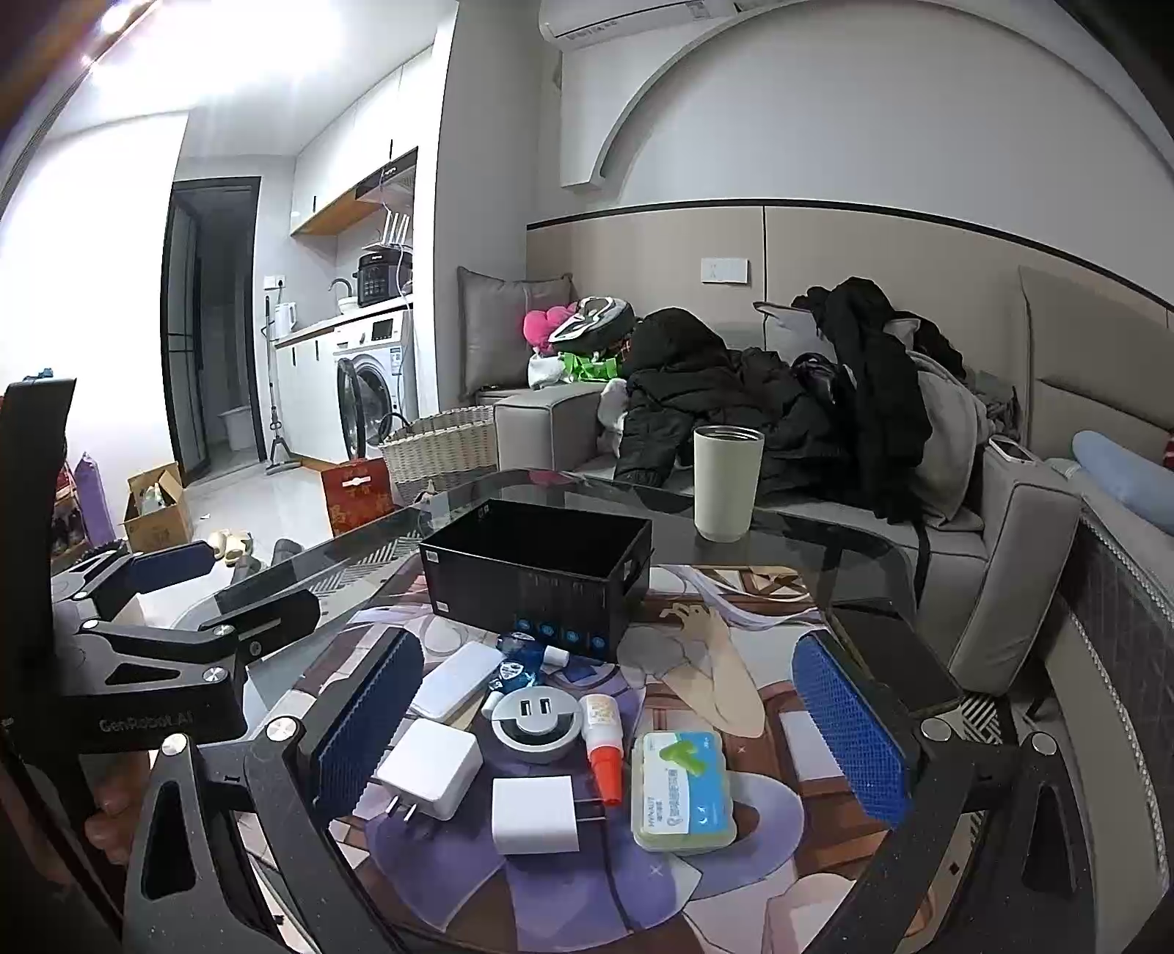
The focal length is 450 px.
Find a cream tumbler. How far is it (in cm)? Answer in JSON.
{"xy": [726, 481], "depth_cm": 51.0}
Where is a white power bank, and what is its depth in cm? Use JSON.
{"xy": [456, 678], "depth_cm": 30.9}
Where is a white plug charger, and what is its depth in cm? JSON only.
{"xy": [430, 767], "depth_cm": 21.2}
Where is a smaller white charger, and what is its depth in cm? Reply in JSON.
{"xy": [535, 815], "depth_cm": 18.6}
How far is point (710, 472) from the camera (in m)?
0.52
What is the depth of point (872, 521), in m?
0.80
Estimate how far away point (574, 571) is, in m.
0.43
